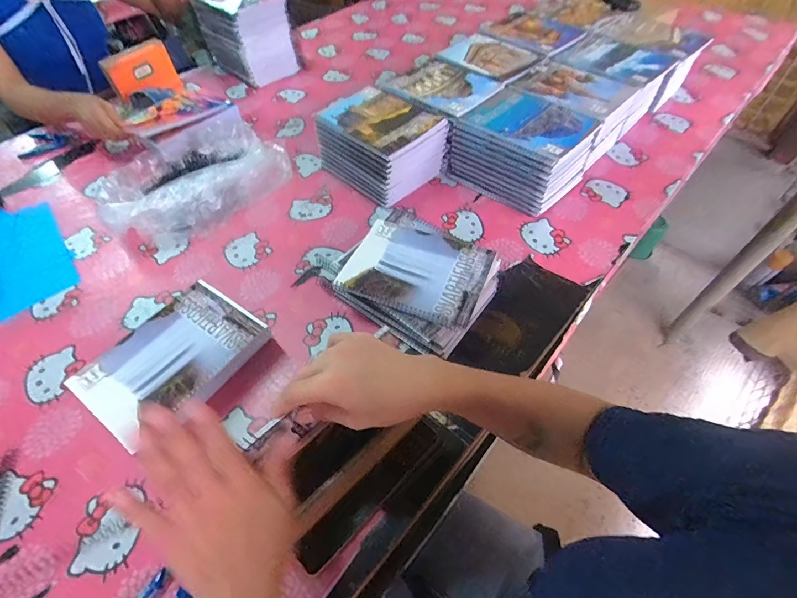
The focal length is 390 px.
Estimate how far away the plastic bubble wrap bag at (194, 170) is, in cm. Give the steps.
Opposite edges: (111, 230), (261, 139)
Physical size ≈ 33.6 cm
Apparent size = √((261 − 111)² + (230 − 139)²) = 175 px
Distance = focal length × physical size / apparent size = 390 × 33.6 / 175 = 74.9 cm
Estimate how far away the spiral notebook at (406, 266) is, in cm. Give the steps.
Opposite edges: (356, 247), (480, 297)
Physical size ≈ 19.1 cm
Apparent size = √((480 − 356)² + (297 − 247)²) = 134 px
Distance = focal length × physical size / apparent size = 390 × 19.1 / 134 = 55.6 cm
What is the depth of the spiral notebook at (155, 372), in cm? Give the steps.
Opposite edges: (96, 418), (244, 308)
Physical size ≈ 23.4 cm
Apparent size = √((244 − 96)² + (418 − 308)²) = 184 px
Distance = focal length × physical size / apparent size = 390 × 23.4 / 184 = 49.6 cm
